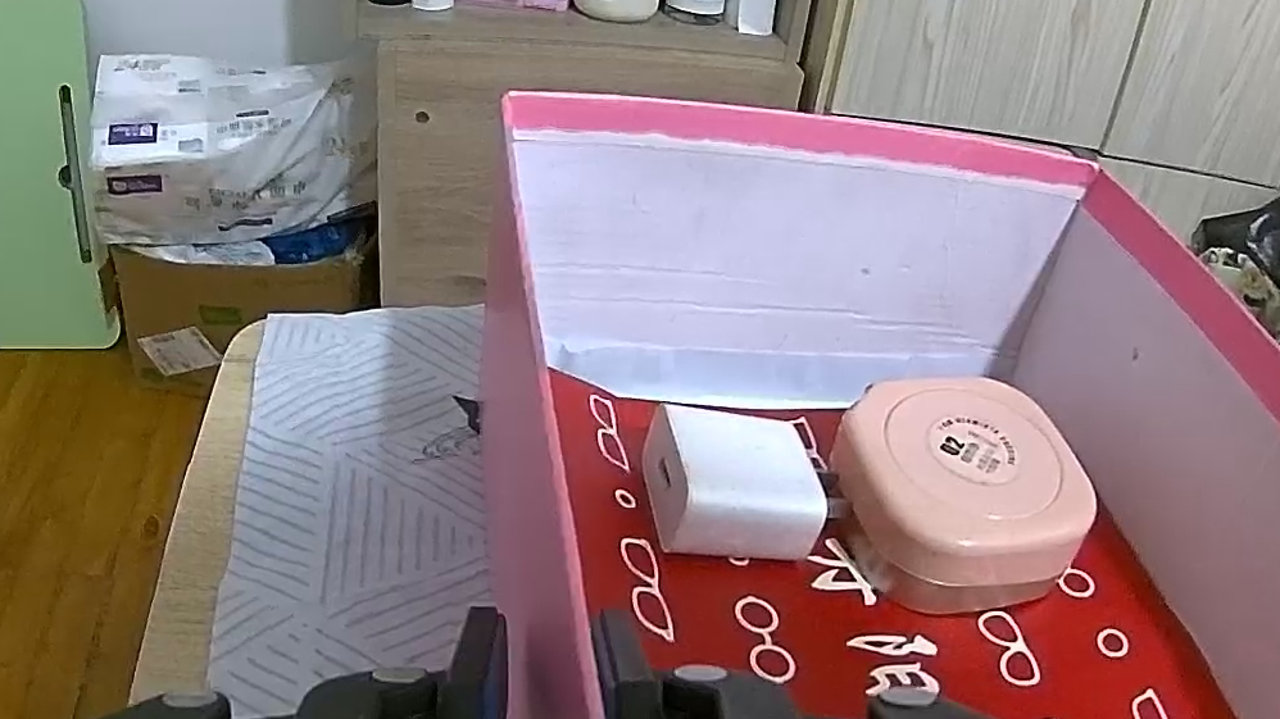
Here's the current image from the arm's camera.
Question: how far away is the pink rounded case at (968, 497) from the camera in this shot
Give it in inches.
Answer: About 10.0 in

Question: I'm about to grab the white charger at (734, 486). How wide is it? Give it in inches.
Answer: About 2.0 in

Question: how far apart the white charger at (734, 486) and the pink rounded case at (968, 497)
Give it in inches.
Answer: About 2.8 in

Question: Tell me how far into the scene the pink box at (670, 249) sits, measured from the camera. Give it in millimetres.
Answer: About 294 mm

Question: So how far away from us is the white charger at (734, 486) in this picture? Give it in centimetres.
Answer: About 25.5 cm

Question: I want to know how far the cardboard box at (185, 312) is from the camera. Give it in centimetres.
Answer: About 127.7 cm

